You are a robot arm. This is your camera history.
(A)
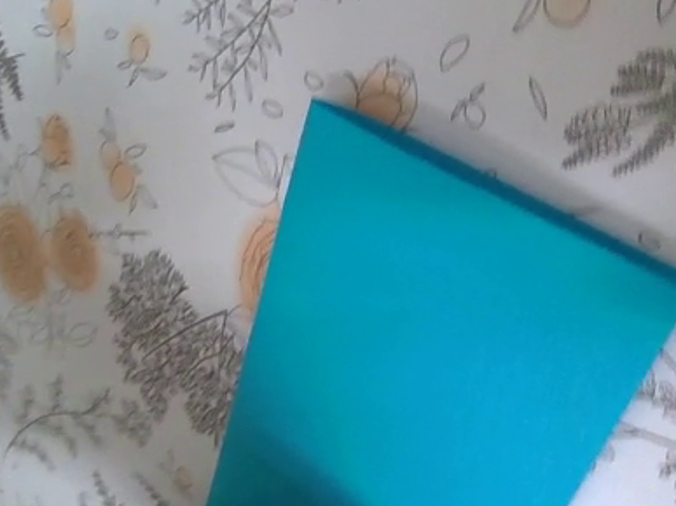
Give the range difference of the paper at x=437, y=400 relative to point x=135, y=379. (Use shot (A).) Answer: -3.3 in
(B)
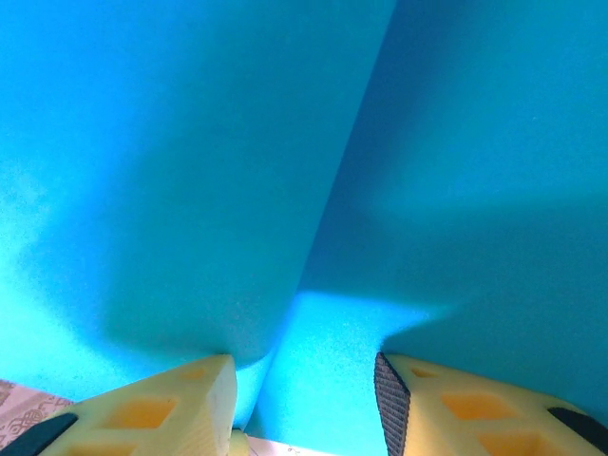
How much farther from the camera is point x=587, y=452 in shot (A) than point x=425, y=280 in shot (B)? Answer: 2.6 in
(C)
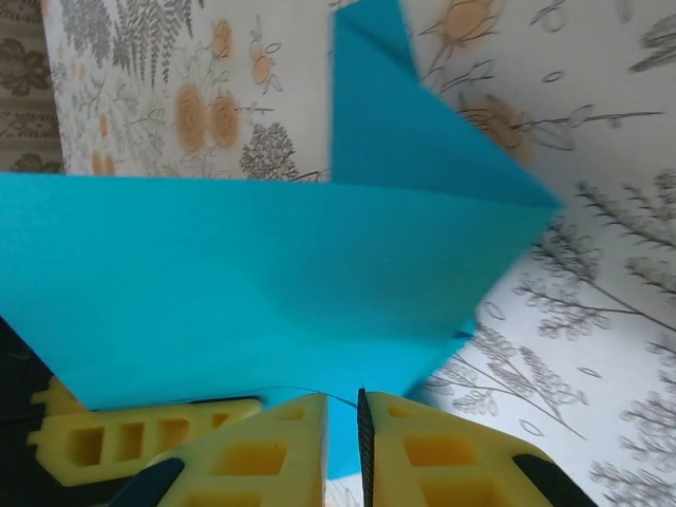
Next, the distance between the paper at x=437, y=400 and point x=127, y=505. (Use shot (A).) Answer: 6.2 in
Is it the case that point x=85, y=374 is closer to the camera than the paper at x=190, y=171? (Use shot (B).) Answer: no
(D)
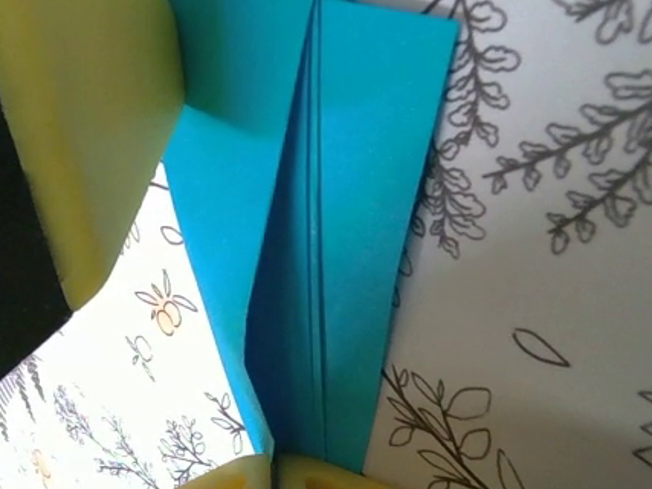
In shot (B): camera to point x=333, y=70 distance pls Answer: 2.3 in
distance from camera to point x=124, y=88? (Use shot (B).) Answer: 2.4 in
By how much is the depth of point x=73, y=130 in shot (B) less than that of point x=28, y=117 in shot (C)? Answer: 19.1 in
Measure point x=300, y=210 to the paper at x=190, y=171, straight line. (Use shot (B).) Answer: 0.9 in
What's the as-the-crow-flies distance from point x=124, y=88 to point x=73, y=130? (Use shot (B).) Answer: 0.5 in
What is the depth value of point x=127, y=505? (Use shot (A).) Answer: 10.2 in
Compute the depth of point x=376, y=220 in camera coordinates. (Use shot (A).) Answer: 6.3 in
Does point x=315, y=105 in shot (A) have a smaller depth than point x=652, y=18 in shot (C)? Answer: no
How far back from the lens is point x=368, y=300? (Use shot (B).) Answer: 3.1 in
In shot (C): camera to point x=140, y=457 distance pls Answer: 4.8 in
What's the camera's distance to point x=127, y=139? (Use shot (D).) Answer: 2.5 in
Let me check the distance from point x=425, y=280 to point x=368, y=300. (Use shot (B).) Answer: 0.5 in
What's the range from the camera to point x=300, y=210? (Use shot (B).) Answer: 2.8 in
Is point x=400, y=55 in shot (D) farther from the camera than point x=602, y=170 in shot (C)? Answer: no
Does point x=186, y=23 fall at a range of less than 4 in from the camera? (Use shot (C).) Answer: no
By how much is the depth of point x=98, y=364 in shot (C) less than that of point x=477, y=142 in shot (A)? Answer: 1.8 in
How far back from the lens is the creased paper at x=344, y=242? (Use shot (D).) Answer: 2.8 in
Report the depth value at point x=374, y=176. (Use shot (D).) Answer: 2.6 in
